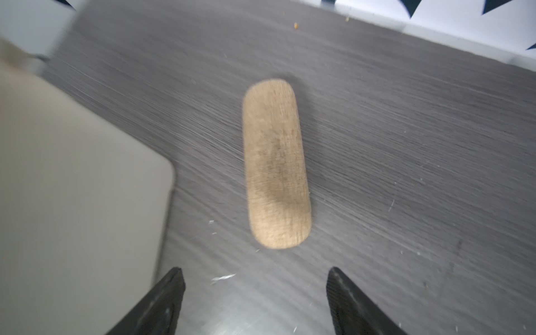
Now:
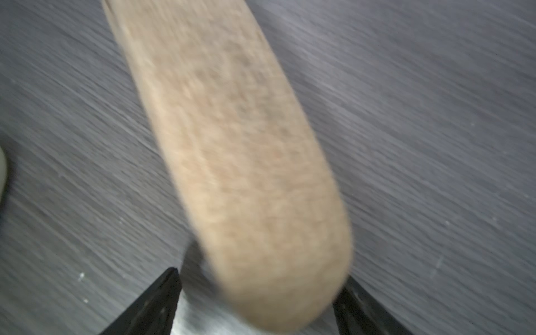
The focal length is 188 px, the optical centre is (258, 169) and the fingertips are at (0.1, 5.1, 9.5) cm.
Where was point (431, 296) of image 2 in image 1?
[389, 220]
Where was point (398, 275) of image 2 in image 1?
[371, 211]
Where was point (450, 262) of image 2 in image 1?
[399, 202]
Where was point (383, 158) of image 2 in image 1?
[358, 153]
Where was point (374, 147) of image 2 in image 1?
[352, 148]
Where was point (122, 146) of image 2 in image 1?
[226, 159]
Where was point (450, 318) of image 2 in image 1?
[401, 231]
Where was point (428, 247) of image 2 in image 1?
[386, 196]
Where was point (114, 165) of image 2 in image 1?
[222, 168]
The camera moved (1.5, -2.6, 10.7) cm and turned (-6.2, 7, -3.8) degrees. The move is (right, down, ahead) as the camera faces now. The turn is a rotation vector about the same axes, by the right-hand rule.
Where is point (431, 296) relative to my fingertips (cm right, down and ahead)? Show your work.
Same point in image 1: (389, 220)
Lens distortion: small
Corrected for the turn = (389, 220) rotated by (6.2, -7, 3.8) degrees = (352, 203)
Disparity in y = 203 - 296 = -93 px
Pixels from centre = 203 - 169 = 34 px
Depth = (focal length · move down - pixels from centre · move ahead) / disparity = (188 · (-2.6) - 34 · 10.7) / (-93) = (-488.8 - 363.8) / (-93) = -852.6 / (-93) = 9.2 cm
Right of the camera ≈ 8.5 cm
Down from the camera ≈ 5.8 cm
Offset = (right, down, depth) - fingertips = (8.5, 5.8, 9.2) - (0.1, 5.1, 9.5) = (8.4, 0.7, -0.3) cm
Is that point where the fingertips would close? no
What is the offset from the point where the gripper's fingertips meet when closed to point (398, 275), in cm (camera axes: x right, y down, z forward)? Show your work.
Same point in image 1: (371, 211)
Lens distortion: small
Corrected for the turn = (371, 211) rotated by (6.2, -7, 3.8) degrees = (338, 194)
Disparity in y = 194 - 275 = -81 px
Pixels from centre = 194 - 169 = 25 px
Depth = (focal length · move down - pixels from centre · move ahead) / disparity = (188 · (-2.6) - 25 · 10.7) / (-81) = (-488.8 - 267.5) / (-81) = -756.3 / (-81) = 9.3 cm
Right of the camera ≈ 7.0 cm
Down from the camera ≈ 5.0 cm
Offset = (right, down, depth) - fingertips = (7.0, 5.0, 9.3) - (0.1, 5.1, 9.5) = (6.9, -0.1, -0.2) cm
Is that point where the fingertips would close? no
